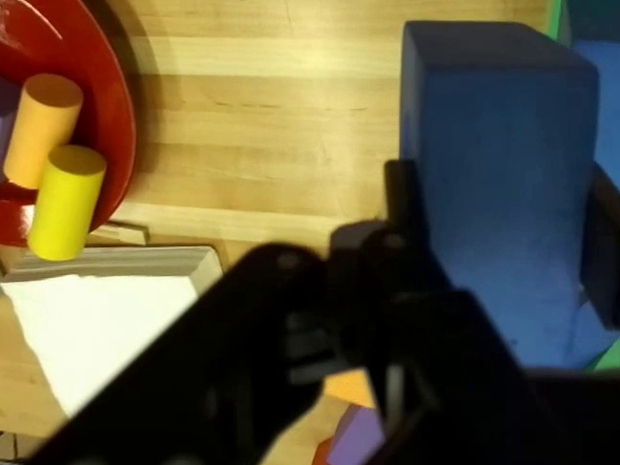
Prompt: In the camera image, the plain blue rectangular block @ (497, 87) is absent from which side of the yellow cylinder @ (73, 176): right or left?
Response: left

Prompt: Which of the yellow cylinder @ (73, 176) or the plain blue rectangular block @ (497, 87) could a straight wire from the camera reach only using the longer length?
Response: the yellow cylinder

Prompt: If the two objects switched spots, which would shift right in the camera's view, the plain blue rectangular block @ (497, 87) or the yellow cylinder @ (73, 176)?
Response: the yellow cylinder

